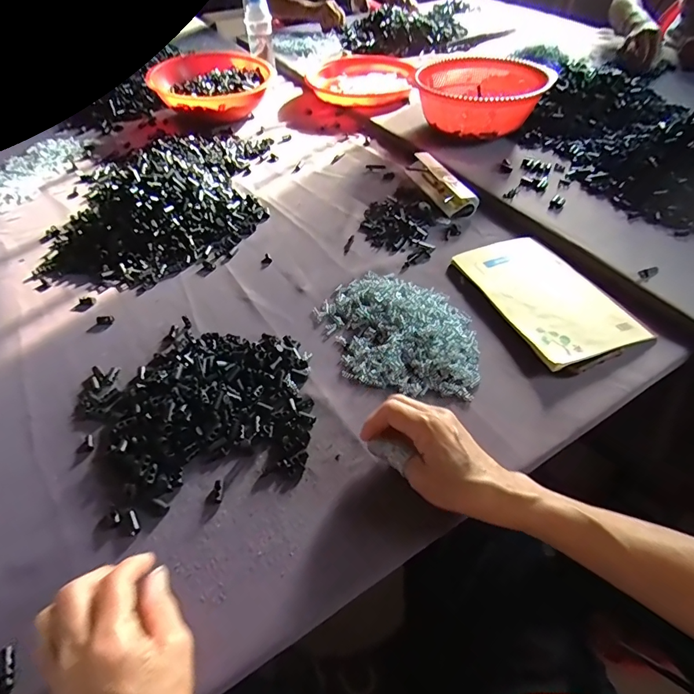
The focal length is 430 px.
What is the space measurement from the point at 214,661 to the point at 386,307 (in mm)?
361

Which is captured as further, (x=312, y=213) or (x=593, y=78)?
(x=593, y=78)

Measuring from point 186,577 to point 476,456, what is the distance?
24.3cm

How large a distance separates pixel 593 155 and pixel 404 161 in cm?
31.2

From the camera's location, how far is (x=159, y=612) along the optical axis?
288 mm

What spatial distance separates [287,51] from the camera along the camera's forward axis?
1.224 m

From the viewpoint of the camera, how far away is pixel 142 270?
0.585 metres

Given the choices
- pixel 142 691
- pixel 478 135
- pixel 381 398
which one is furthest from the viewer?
pixel 478 135

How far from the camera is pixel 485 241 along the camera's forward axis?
24.98 inches

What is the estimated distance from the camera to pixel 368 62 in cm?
108.6

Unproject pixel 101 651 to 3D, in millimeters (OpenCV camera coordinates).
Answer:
(-138, 171, 242)

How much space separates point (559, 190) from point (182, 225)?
0.576 metres

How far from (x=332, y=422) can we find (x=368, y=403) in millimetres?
44

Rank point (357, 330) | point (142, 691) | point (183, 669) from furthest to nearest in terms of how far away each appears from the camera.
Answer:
point (357, 330) > point (183, 669) > point (142, 691)

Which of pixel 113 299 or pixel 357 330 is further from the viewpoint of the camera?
pixel 113 299

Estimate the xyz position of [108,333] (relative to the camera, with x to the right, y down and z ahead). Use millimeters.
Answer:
(-287, -16, 518)

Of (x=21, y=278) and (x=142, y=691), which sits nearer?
(x=142, y=691)

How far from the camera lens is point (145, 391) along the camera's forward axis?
0.434 metres

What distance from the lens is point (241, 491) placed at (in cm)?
37.8

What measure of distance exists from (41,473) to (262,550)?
22.5cm

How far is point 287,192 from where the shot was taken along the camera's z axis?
0.728 metres

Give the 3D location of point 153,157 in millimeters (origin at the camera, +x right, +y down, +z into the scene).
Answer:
(-293, -286, 650)

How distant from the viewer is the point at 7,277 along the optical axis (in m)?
0.596
